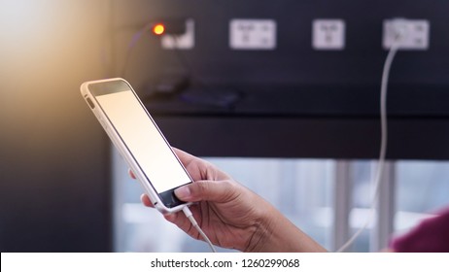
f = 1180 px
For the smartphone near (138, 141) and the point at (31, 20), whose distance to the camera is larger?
point at (31, 20)

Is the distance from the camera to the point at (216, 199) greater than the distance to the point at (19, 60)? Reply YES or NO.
NO

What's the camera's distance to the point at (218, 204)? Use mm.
1077

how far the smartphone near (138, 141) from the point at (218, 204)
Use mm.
105

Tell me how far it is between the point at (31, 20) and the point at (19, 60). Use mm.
54

